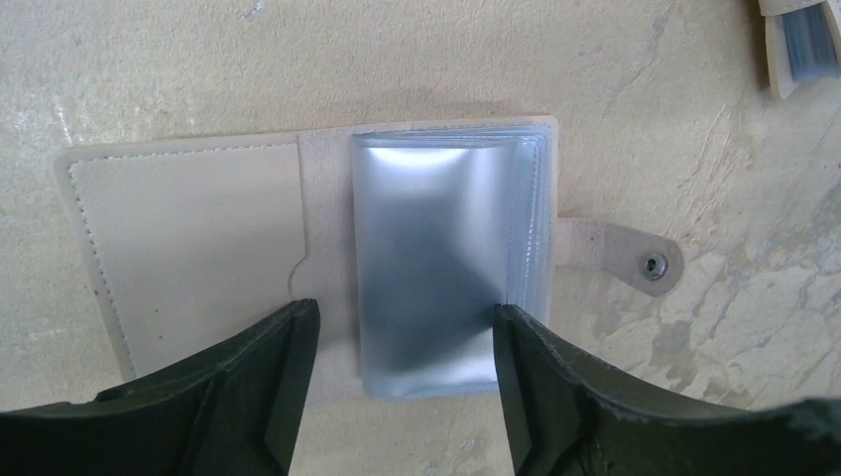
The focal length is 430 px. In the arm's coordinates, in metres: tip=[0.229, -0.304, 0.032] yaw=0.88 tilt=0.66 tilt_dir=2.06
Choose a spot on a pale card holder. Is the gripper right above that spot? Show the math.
Pale card holder: at (211, 217)
Spot straight below the gripper: (403, 308)
Gap right in the picture ≈ -0.061 m
Gap up in the picture ≈ 0.031 m
Picture right, in the arm's axes = (cos(yaw), sin(yaw)) = (cos(0.88), sin(0.88)) = (0.637, 0.771)
Picture up, in the arm's axes = (-sin(yaw), cos(yaw)) = (-0.771, 0.637)
Move = gap right × picture right + gap up × picture up = -0.061 × (0.637, 0.771) + 0.031 × (-0.771, 0.637) = (-0.063, -0.027) m
Goal = tip + move = (0.229, -0.304) + (-0.063, -0.027) = (0.166, -0.331) m
Length of the move = √((-0.063)² + (-0.027)²) = 0.069 m
Lined up (within 0.02 m)? 0.069 ≥ 0.02, so no
